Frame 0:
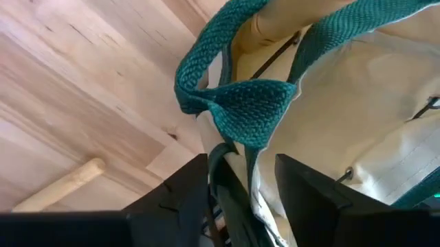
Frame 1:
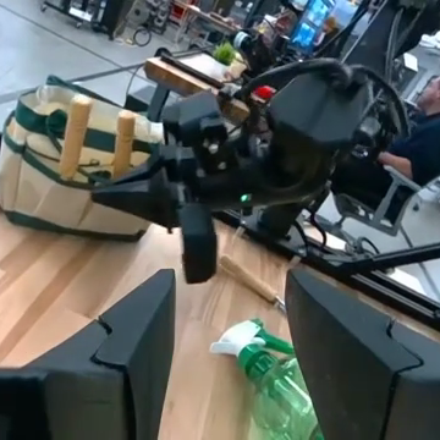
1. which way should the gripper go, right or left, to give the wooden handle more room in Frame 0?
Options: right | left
right
